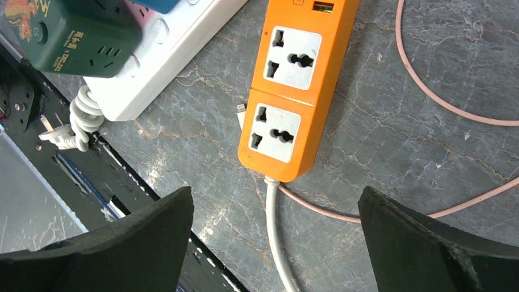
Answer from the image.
Moving the white power strip at <178, 32> only sideways to close the gap with the green cube adapter, does it go right or left?
Answer:
left
In a mirror-image copy of this picture, where would the green cube adapter be relative to the white power strip at <178, 32>: right or left?
Answer:
right
